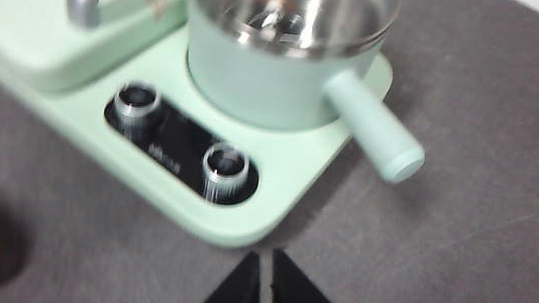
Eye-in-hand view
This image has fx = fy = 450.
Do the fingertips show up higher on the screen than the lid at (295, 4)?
no
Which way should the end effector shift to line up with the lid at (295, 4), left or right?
right
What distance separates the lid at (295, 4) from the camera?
38.4 centimetres
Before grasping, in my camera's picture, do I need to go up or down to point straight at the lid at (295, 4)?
up
